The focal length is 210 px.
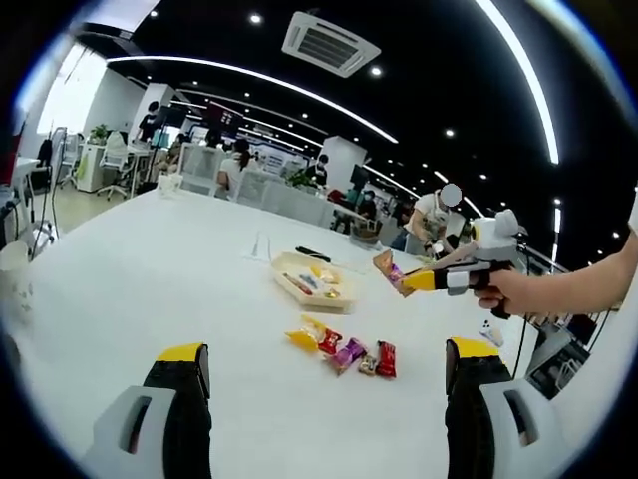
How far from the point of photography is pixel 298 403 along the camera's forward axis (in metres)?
0.20

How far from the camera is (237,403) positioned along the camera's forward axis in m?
0.17

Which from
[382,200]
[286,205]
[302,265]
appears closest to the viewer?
[302,265]

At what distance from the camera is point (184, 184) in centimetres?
168.3

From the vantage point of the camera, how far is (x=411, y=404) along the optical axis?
0.759 ft

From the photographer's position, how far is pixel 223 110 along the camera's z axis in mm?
2120

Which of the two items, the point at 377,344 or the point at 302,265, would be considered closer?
the point at 377,344

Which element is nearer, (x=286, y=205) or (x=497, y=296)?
(x=497, y=296)

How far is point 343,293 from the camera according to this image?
506 mm

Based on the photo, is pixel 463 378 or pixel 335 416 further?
pixel 335 416

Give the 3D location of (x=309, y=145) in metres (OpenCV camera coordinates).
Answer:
(-0.408, -2.831, 5.464)

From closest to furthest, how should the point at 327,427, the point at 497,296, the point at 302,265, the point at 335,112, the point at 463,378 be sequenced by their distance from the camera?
the point at 463,378 → the point at 327,427 → the point at 497,296 → the point at 302,265 → the point at 335,112

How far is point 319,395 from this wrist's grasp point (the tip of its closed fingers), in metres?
0.17

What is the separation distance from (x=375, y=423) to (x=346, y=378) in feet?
0.28

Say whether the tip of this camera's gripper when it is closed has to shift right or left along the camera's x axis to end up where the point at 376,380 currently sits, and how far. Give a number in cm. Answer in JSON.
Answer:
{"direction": "right", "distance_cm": 8.3}

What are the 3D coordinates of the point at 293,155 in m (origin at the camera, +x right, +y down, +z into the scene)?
(-0.854, -2.540, 5.499)

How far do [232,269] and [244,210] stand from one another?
2.021 ft

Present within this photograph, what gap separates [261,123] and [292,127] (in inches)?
37.41

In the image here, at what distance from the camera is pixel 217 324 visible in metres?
0.27

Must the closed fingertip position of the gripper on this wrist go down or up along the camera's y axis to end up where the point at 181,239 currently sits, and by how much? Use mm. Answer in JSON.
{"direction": "up", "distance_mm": 65}

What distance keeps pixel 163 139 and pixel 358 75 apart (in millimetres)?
3316

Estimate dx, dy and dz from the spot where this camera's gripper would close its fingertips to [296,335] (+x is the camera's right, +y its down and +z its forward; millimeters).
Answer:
(-39, 85, 174)

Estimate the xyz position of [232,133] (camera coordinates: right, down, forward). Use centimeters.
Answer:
(-125.4, -154.7, 241.0)

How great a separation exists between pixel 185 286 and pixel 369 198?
477.1cm

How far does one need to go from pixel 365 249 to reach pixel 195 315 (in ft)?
3.06

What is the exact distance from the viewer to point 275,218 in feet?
3.38

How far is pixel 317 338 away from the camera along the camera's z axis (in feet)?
1.00
